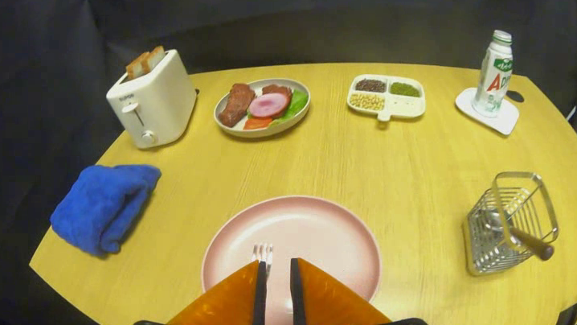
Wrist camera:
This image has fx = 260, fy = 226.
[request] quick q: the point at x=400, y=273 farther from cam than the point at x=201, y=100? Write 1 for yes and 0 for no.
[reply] 0
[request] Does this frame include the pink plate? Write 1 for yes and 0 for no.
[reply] 1
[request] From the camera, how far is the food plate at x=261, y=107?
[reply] Roughly 484 mm.
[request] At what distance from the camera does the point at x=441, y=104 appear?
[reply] Roughly 456 mm.
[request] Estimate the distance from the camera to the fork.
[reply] Roughly 285 mm.
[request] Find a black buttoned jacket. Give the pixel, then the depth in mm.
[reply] I can't answer that: there isn't a black buttoned jacket in the photo.
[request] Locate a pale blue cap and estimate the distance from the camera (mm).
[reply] No pale blue cap in view, so I can't say.
